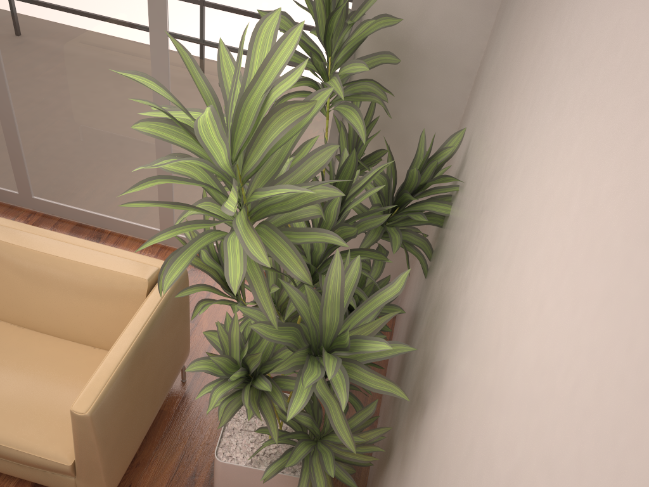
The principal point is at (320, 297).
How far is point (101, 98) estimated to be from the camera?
322cm

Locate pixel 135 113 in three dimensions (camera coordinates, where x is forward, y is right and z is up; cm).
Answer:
(324, -107, 106)

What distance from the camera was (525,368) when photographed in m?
0.89

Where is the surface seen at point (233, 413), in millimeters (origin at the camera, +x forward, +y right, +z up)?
(2000, -311, -414)

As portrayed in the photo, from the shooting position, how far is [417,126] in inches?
115

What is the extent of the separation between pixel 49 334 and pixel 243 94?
5.94 feet

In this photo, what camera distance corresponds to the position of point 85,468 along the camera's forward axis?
2166 mm

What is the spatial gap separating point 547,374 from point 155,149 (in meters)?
3.06

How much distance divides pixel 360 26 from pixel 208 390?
4.81ft

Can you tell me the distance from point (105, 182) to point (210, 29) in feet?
4.23

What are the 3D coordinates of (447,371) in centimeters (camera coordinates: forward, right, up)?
(150, 34, -20)

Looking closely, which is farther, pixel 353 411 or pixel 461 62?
pixel 353 411

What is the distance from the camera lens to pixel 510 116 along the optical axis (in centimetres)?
157

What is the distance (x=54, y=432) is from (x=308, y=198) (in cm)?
149

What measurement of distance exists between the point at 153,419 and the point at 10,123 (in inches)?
85.5

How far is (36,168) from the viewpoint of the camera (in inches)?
144

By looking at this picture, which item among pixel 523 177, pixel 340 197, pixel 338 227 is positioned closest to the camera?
pixel 523 177

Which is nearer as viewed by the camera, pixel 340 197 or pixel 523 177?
pixel 523 177

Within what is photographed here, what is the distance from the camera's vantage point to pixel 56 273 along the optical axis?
7.93ft

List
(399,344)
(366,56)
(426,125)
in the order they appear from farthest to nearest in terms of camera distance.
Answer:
(426,125) → (366,56) → (399,344)

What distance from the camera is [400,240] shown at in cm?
230

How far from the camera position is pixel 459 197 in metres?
2.18

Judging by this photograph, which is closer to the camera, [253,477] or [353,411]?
[253,477]
